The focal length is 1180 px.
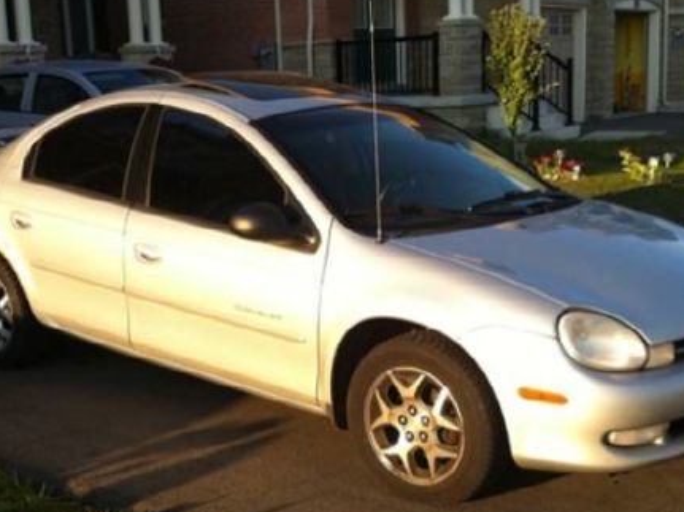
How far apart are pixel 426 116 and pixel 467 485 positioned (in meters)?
2.39

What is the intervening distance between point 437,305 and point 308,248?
0.70 meters

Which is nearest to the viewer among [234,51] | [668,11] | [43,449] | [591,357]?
[591,357]

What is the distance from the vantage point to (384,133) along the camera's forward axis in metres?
5.61

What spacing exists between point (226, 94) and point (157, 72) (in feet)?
23.0

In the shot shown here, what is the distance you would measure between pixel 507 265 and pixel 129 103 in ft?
7.51

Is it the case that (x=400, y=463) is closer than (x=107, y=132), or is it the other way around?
(x=400, y=463)

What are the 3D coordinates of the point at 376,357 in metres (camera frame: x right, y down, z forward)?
(0.14, 0.40, 4.59)

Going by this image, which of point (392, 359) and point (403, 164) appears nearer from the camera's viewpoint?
point (392, 359)

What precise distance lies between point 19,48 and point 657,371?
1520cm

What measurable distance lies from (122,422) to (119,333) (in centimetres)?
43

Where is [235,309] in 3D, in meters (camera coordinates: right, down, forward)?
(-0.46, 0.23, 5.07)

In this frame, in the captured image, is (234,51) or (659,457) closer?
(659,457)

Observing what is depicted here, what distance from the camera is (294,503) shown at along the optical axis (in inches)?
181

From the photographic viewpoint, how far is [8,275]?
6352 mm

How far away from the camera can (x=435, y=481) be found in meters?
4.47

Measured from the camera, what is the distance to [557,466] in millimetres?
4263

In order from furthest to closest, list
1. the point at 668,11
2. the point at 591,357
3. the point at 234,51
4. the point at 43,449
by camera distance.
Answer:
the point at 668,11 → the point at 234,51 → the point at 43,449 → the point at 591,357

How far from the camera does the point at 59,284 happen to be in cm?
601

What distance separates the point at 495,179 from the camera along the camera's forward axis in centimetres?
564

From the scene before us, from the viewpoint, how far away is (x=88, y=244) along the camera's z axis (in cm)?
578

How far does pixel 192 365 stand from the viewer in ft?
17.7

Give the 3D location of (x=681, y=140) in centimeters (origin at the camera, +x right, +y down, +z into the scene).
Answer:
(538, -183, 1883)
